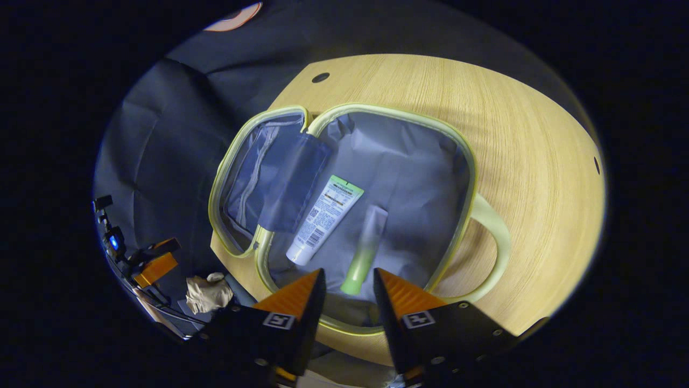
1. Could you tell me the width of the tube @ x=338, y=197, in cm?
4.4 centimetres
